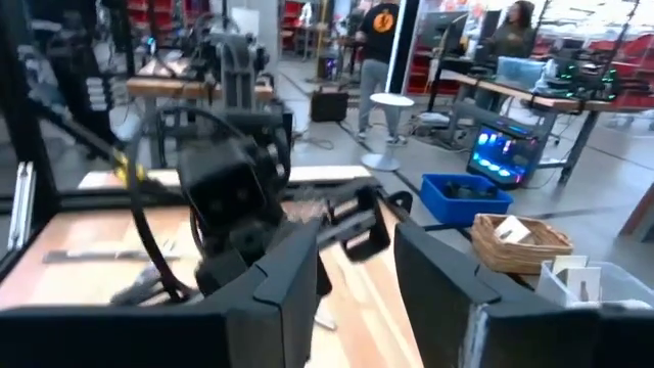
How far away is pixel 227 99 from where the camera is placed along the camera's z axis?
398 millimetres

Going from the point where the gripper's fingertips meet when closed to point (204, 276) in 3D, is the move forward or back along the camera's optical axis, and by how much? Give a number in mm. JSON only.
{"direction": "forward", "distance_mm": 84}

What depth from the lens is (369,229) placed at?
240 mm

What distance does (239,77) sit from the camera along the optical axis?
0.408 m

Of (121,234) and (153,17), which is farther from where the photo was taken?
(153,17)

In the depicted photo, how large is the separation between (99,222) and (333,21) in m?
5.604

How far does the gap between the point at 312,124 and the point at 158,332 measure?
4.340m

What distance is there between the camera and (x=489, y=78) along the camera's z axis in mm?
3391

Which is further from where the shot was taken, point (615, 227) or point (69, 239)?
point (615, 227)

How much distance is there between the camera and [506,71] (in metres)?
3.245

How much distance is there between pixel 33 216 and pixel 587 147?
557.5 centimetres

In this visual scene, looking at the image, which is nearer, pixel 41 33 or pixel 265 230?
pixel 265 230

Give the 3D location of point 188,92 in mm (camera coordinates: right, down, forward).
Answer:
(-762, -494, 1839)

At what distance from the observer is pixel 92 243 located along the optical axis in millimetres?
594

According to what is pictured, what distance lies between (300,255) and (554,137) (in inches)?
168.69

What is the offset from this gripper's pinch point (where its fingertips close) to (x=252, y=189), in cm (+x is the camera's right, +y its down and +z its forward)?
(-5.9, -1.3, 11.3)

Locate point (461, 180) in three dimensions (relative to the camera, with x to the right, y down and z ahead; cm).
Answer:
(108.9, -1.0, 267.1)

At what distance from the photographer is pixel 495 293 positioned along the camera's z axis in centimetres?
6.1

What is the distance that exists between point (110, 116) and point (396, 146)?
2836 millimetres

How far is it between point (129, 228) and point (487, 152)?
10.695 feet

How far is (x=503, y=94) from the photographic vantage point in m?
3.637

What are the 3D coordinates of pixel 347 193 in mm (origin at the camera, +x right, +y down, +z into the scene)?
(15, 8, 229)

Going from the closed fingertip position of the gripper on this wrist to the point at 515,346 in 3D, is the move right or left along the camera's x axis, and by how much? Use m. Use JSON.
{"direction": "right", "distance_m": 0.018}

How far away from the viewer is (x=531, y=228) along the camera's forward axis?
81.54 inches

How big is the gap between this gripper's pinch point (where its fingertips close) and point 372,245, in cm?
15.0

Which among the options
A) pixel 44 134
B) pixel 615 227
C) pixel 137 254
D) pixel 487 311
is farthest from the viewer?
pixel 615 227

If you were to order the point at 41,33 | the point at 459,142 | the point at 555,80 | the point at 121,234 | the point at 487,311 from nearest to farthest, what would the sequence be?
the point at 487,311, the point at 121,234, the point at 41,33, the point at 555,80, the point at 459,142
